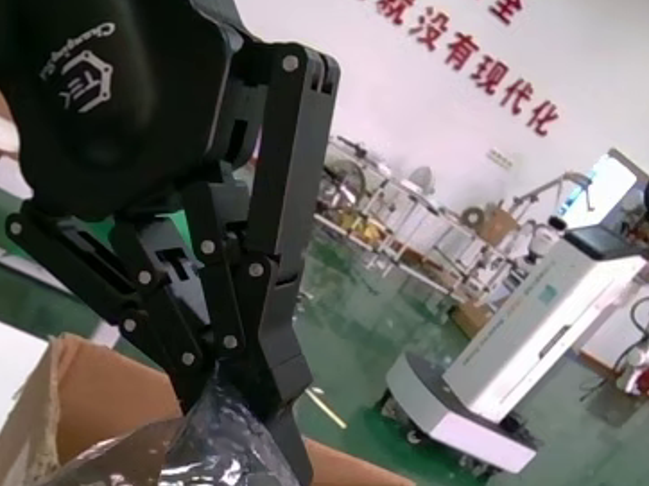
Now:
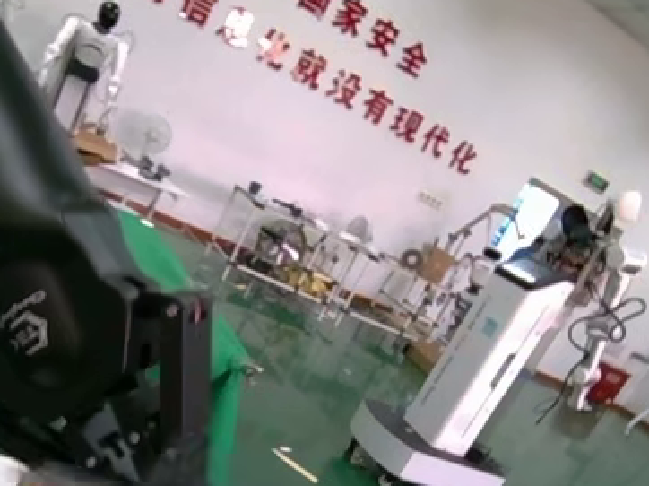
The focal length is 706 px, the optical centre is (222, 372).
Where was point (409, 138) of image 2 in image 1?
[489, 90]
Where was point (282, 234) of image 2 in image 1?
[341, 174]
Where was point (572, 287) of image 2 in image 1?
[644, 264]
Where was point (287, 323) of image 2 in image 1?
[334, 267]
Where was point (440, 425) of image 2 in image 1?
[479, 389]
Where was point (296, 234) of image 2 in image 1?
[356, 176]
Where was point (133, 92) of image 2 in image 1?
hidden
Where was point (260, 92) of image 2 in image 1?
[341, 22]
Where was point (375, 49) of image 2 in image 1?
out of view
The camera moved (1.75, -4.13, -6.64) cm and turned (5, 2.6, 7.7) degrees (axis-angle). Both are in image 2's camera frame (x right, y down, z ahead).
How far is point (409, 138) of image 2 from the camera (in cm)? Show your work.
In image 1: (489, 90)
Lens distortion: small
With the camera's turn undone = (489, 90) rotated by (-5, -2.6, -7.7) degrees = (411, 133)
Parallax in y = 133 - 138 = -5 px, too small to triangulate
Estimated depth: about 671.9 cm
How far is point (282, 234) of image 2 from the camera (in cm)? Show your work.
In image 1: (341, 174)
Lens distortion: small
With the camera's turn undone = (341, 174) rotated by (-5, -2.6, -7.7) degrees = (283, 228)
Parallax in y = 228 - 234 = -6 px, too small to triangulate
Estimated depth: about 626.2 cm
